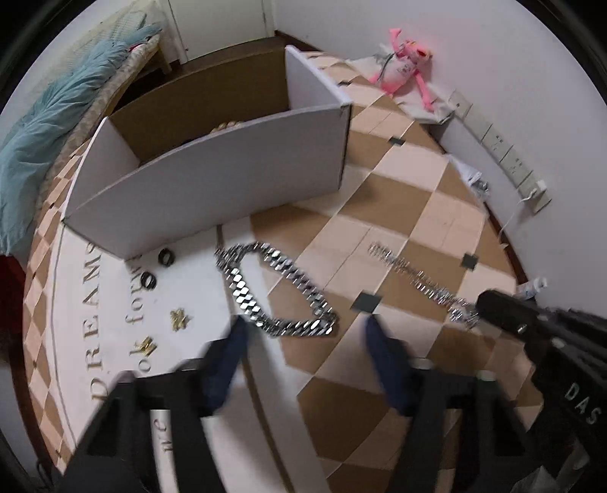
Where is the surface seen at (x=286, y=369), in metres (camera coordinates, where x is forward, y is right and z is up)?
(0.118, -0.010, -0.061)

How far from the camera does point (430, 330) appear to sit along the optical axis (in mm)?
121

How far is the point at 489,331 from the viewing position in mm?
116

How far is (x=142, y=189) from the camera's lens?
0.096m

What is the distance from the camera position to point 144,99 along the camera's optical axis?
13.0 centimetres

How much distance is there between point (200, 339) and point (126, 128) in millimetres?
201

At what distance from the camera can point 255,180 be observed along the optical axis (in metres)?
0.126

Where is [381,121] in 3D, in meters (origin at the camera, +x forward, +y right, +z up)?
(0.190, 0.074, 0.132)

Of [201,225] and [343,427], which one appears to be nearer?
[343,427]

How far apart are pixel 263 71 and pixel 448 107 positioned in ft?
2.305

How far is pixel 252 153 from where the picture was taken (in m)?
0.106

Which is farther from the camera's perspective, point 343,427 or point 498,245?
point 498,245

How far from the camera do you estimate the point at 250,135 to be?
0.095 metres

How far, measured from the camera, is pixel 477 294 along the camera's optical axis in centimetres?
12.6

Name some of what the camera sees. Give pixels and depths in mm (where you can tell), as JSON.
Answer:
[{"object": "thin silver chain", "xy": [417, 281]}, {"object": "white cardboard box", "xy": [212, 182], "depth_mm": 114}, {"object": "thick silver curb chain", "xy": [273, 290]}]

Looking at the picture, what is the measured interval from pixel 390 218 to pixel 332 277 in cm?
5.8

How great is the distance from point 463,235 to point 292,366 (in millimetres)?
147

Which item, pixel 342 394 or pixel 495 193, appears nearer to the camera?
pixel 342 394
